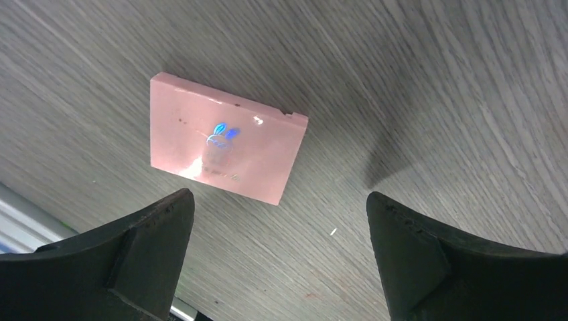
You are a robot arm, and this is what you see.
Q1. How far is the pink palette at 224,148 from me, looking through this camera? Measure in cm. Answer in JSON.
A1. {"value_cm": 14.3}

Q2. How far is the surface at 311,97 from me, looking through this camera? Measure in cm. Answer in JSON.
A2. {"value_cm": 13.3}

Q3. How far is the surface at 129,165 from me, looking through this camera? Measure in cm. Answer in JSON.
A3. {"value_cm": 17.5}

Q4. How far is the surface at 366,112 from me, looking through this camera? Measure in cm. Answer in JSON.
A4. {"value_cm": 13.4}

Q5. How far is the surface at 487,235 from me, looking through this camera? Measure in cm. Answer in JSON.
A5. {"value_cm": 16.4}

Q6. How far is the surface at 457,265 from me, looking through this camera? Measure in cm. Answer in JSON.
A6. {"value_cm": 7.1}

Q7. If I'm looking through this camera, how far away is the surface at 356,213? Measure in cm. Answer in JSON.
A7. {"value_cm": 17.0}

Q8. distance the surface at 234,204 and the pink palette at 224,148
Measure in cm. Answer in JSON.
A8. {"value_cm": 5.0}

